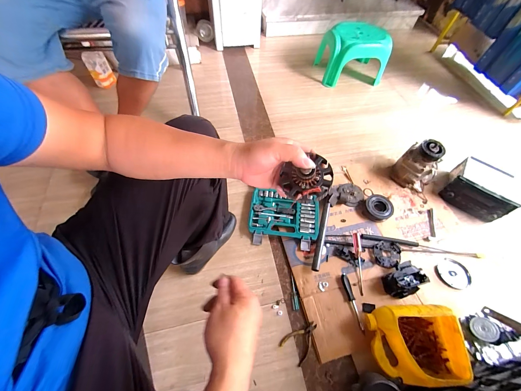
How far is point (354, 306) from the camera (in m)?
0.69
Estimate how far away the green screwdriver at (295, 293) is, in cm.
73.7
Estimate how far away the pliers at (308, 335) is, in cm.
66.0
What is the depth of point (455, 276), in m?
0.76
